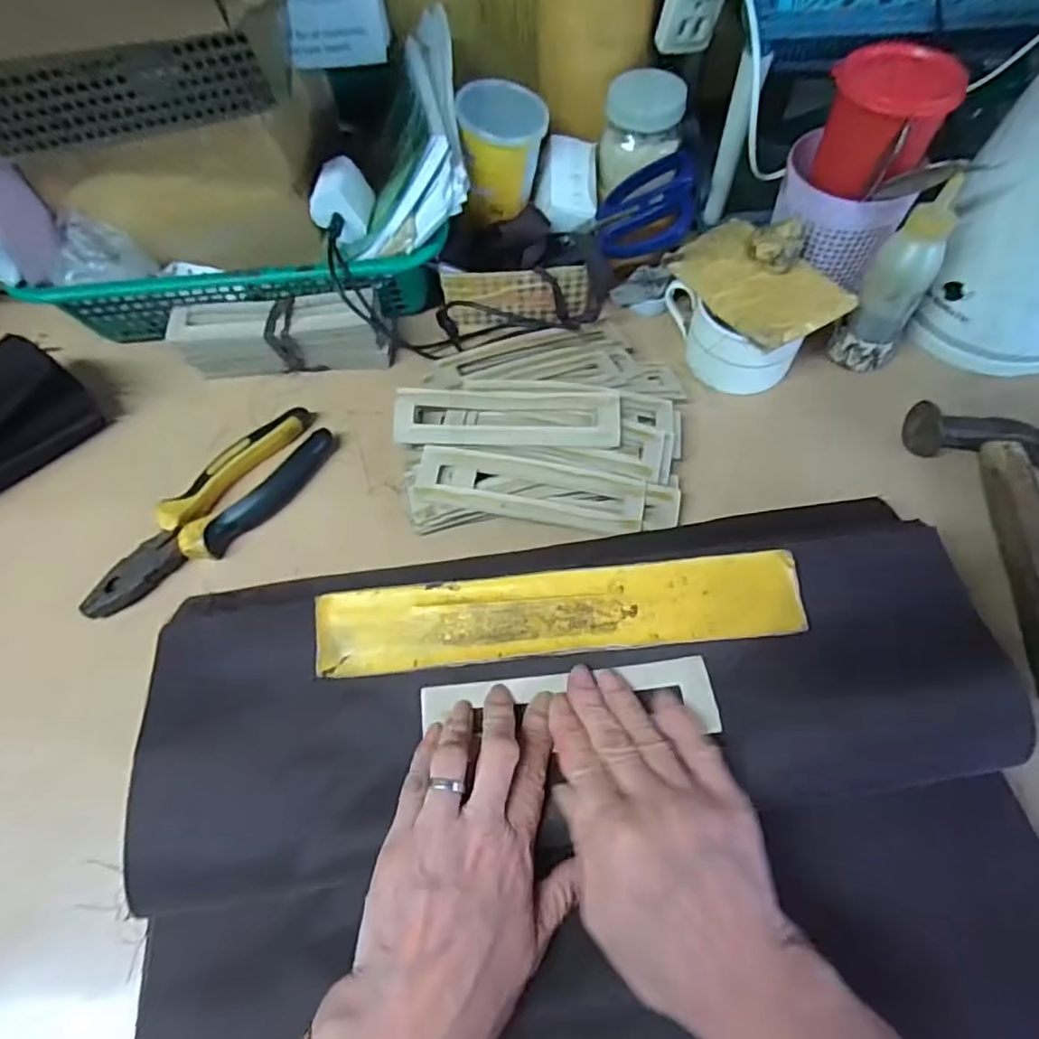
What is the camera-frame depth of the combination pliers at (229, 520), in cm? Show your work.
Edge pixels: (99, 619), (308, 412)
Actual size across the line of sight ≈ 21.5 cm
Size in the image = √((308 - 99)² + (619 - 412)²) = 294 px
Focal length ≈ 600 px
Distance from the camera = focal length · actual size / size in the image = 600 · 21.5 / 294 = 43.9 cm
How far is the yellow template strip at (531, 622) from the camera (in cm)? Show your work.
Edge pixels: (315, 637), (800, 590)
Actual size across the line of sight ≈ 27.7 cm
Size in the image = √((800 - 315)² + (637 - 590)²) = 487 px
Distance from the camera = focal length · actual size / size in the image = 600 · 27.7 / 487 = 34.1 cm
